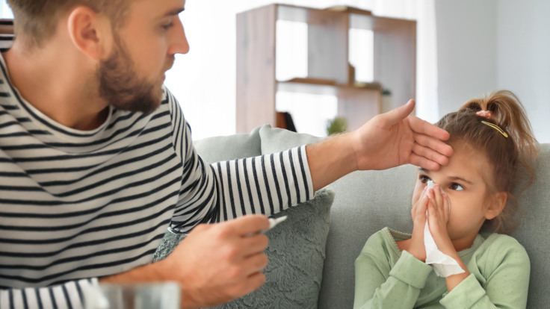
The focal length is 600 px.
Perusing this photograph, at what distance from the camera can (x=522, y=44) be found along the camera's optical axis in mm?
4883

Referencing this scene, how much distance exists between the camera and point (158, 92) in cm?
110

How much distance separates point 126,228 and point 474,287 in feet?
2.34

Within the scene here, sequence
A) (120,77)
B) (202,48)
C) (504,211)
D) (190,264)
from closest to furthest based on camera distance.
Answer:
1. (190,264)
2. (120,77)
3. (504,211)
4. (202,48)

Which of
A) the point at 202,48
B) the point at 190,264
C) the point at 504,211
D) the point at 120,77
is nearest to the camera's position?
the point at 190,264

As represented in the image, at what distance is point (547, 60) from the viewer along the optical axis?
4.63m

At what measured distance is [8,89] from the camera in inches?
40.0

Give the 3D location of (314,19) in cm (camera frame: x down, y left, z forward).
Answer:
(-93, -28, 415)

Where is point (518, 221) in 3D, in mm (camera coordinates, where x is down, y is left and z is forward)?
(150, -546, 1349)

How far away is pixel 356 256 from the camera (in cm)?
149

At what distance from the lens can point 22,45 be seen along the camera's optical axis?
106 cm

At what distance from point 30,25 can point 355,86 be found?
3374mm

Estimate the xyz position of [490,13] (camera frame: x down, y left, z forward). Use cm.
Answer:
(-120, -184, 513)

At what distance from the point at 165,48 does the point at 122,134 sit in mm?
186

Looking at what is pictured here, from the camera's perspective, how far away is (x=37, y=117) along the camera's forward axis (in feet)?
3.37

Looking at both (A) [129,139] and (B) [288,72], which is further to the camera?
(B) [288,72]

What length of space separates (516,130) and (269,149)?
66 cm

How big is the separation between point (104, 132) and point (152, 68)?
17 centimetres

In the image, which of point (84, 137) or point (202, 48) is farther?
point (202, 48)

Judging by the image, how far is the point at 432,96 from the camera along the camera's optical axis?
492 cm

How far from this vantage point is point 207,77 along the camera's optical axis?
3.98 meters

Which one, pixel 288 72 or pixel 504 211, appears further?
pixel 288 72

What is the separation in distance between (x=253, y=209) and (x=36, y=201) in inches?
20.5
